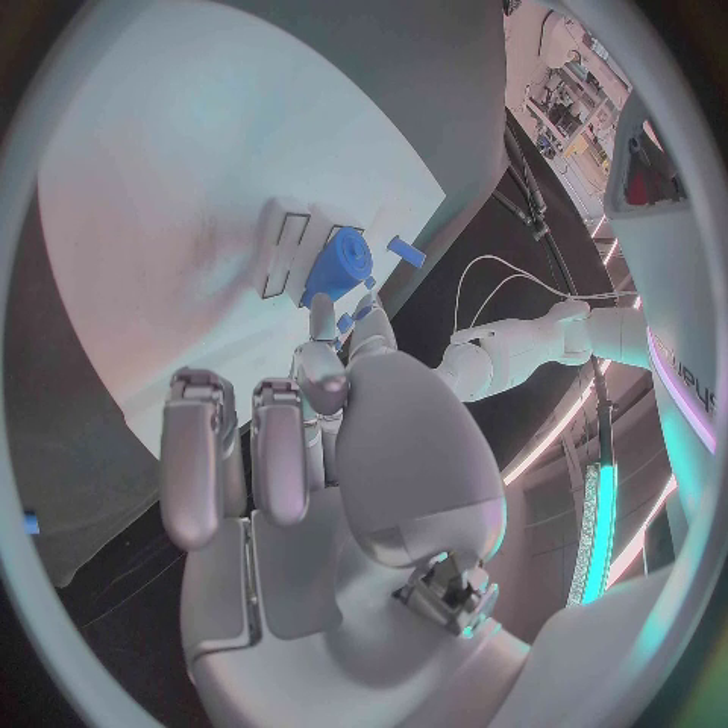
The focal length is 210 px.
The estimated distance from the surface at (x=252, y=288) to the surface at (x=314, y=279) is 4.6 cm.
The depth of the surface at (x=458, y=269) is 59.8 cm.
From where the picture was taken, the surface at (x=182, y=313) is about 9.5 cm away.
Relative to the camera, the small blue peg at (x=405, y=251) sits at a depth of 22.0 cm.
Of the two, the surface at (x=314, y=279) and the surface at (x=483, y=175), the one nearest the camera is the surface at (x=314, y=279).
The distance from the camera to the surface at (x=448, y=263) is 60.7 cm.
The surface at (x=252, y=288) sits 13.2 cm from the camera.
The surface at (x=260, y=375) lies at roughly 24.3 cm from the camera.
